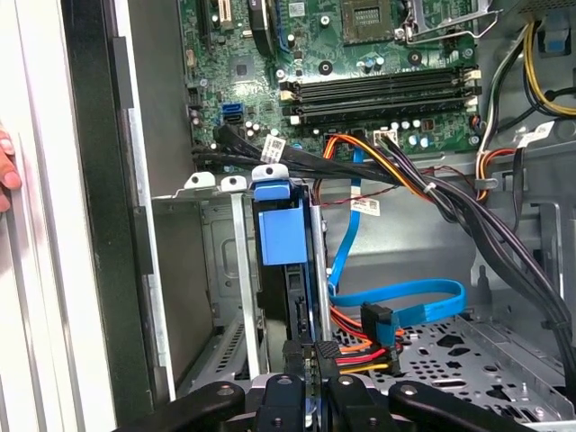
Does the camera see point [247, 269] from a shorter distance than the drive cage near [211, 271]?
[a] Yes [b] No
-> a
From the camera's point of view, is the white tag near [364, 205] or the disk near [288, 271] farther away?
[a] the disk [b] the white tag
-> b
Determine the distance from the disk near [288, 271] to point [13, 289].
[a] 12.8 inches [b] 21.1 inches
-> a
Give the 3D distance separating the drive cage near [211, 271] and point [61, 223].
[a] 3.1 inches [b] 8.6 inches [c] 6.1 inches [d] 4.3 inches
-> c
